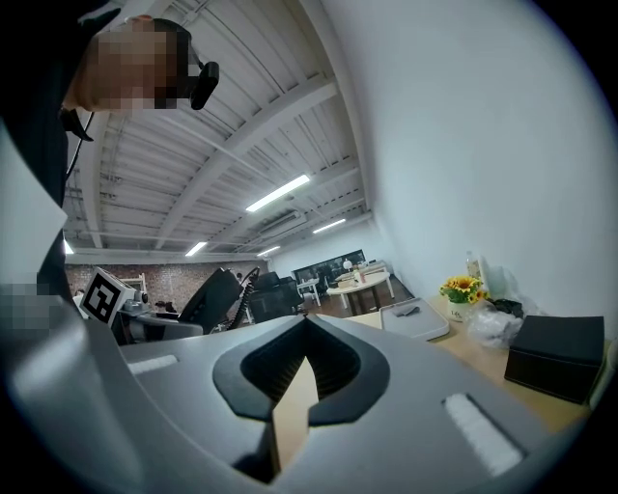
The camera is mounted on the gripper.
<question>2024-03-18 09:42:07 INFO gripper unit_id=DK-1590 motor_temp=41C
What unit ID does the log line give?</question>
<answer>DK-1590</answer>
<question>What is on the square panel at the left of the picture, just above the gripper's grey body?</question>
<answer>A black and white square marker</answer>
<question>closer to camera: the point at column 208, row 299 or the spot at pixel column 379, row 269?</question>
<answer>The point at column 208, row 299</answer>
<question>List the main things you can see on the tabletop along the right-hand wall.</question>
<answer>Yellow flowers, clear plastic bag, black box, tray</answer>
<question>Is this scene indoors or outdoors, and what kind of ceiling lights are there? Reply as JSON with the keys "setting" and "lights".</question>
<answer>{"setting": "indoors", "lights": "long white strip lights"}</answer>
